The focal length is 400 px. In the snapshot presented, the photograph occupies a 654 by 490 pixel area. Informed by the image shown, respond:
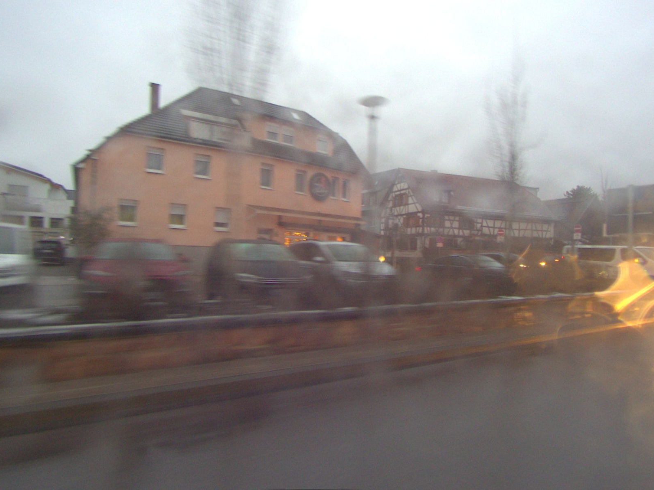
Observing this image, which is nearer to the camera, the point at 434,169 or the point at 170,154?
the point at 170,154

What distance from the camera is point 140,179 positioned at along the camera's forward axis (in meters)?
19.5

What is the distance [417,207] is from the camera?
1689 inches

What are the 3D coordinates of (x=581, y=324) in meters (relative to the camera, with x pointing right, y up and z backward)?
(5.22, -1.56, -8.45)

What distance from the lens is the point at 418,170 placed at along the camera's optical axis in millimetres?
46516

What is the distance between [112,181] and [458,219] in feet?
114

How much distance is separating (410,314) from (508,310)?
102 inches

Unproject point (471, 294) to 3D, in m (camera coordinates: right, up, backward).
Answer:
(2.80, -0.93, -7.93)

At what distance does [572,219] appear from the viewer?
30.4m

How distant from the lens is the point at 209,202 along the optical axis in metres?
21.3

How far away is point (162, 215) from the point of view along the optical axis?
65.6 feet

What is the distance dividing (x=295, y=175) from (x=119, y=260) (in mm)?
20947

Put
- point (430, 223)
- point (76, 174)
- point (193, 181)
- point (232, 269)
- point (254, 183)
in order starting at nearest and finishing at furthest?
point (232, 269) → point (76, 174) → point (193, 181) → point (254, 183) → point (430, 223)

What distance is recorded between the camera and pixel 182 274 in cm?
553

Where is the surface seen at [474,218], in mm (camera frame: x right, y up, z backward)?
(16203, 2763, -44884)

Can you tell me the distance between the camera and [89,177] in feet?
59.8

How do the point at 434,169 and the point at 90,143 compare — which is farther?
the point at 434,169

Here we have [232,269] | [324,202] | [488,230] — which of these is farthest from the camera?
[488,230]

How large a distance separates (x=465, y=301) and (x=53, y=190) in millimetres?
46141

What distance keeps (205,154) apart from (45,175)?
88.5 ft

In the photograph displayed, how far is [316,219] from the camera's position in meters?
25.5

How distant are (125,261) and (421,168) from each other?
45428 millimetres

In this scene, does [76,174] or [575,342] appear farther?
[76,174]
